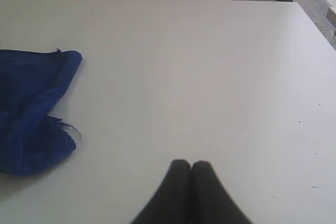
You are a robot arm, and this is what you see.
need to line the fingers up with the blue towel at 16,110, which way, left or right?

Left.

